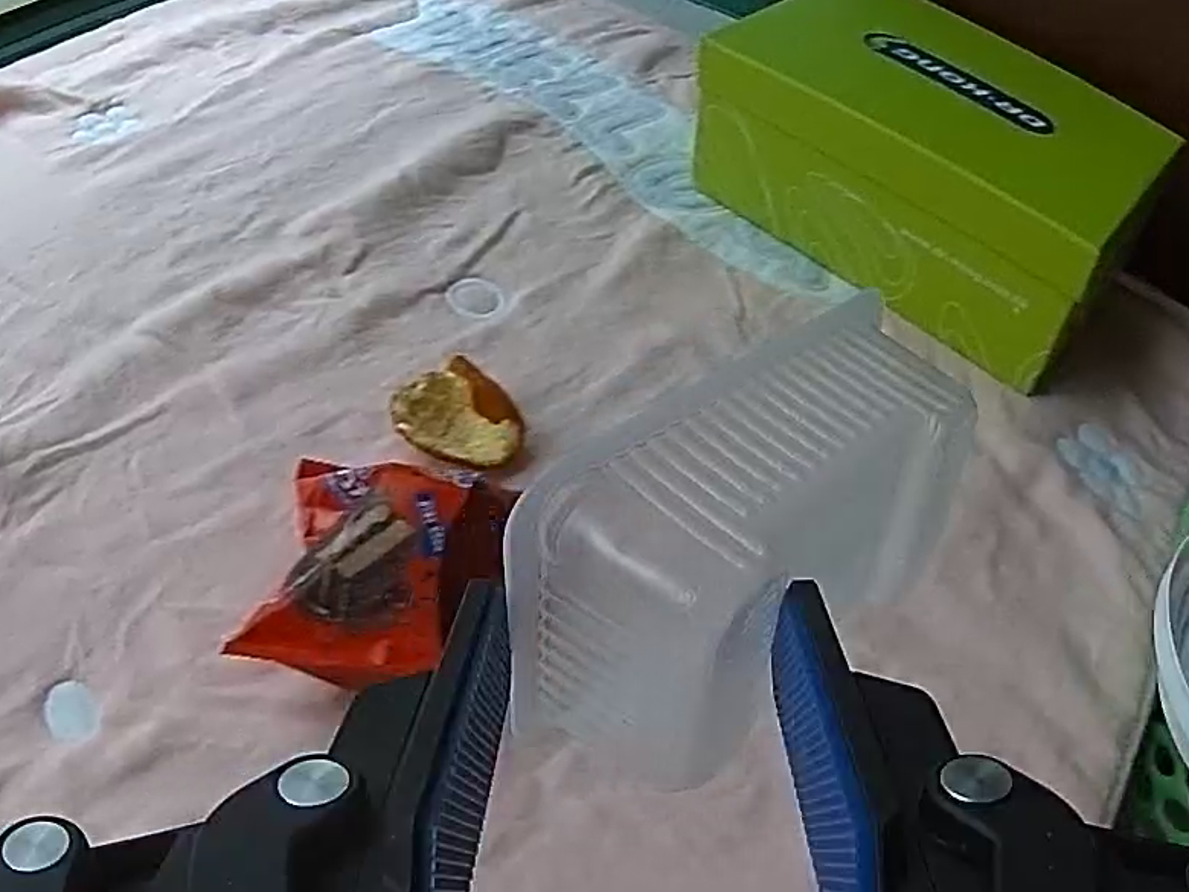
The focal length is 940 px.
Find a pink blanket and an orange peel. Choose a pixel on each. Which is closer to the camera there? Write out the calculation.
Pink blanket: at (148, 249), depth: about 39.2 cm
Orange peel: at (462, 410), depth: about 32.4 cm
Comparison: 32.4 < 39.2
Answer: orange peel
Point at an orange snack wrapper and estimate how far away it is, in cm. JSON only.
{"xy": [371, 592], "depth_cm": 25.4}
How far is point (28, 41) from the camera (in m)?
0.53
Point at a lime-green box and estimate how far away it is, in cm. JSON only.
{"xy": [924, 166], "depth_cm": 37.1}
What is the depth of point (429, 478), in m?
0.28
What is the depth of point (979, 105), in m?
0.40
